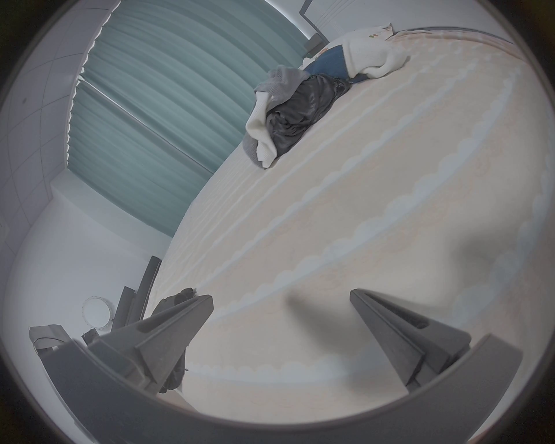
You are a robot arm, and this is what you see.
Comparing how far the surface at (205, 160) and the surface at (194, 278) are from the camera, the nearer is the surface at (194, 278).
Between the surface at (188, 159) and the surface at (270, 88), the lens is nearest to the surface at (270, 88).
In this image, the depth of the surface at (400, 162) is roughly 0.10 m.
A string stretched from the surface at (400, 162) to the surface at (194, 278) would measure 0.40 m.
